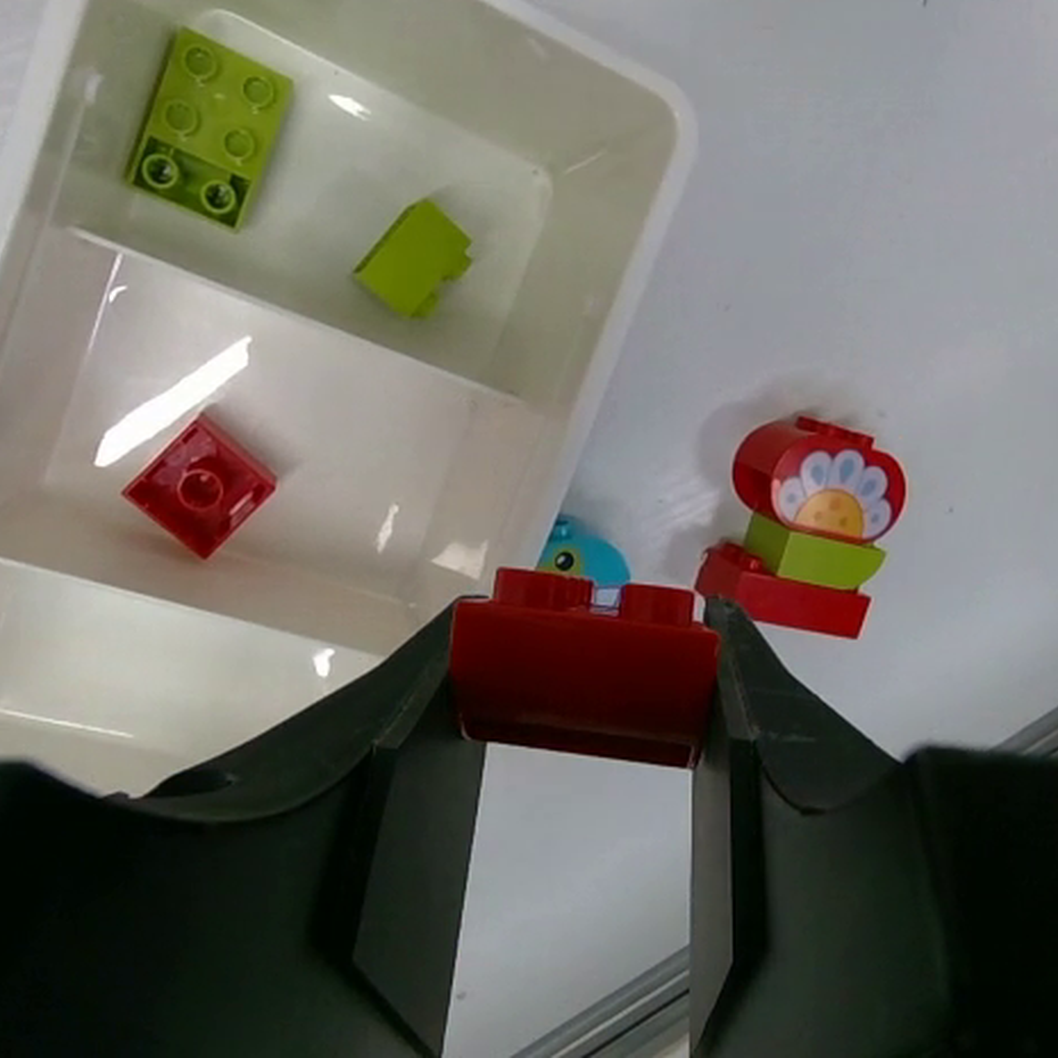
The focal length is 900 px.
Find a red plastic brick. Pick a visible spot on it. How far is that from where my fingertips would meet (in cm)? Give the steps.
Where the fingertips would meet: pixel (571, 620), depth ≈ 14.9 cm
Red plastic brick: pixel (205, 483), depth ≈ 27.7 cm
Ahead = object depth - fingertip depth = 27.7 - 14.9 = 12.8 cm
Right of the fingertips ≈ -11.9 cm
Down from the fingertips ≈ -2.8 cm
Distance = sqrt(ahead^2 + right^2 + down^2) = sqrt(12.8^2 + (-11.9)^2 + (-2.8)^2) = 17.7 cm
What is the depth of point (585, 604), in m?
0.12
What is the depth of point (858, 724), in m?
0.42
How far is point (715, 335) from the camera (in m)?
0.35
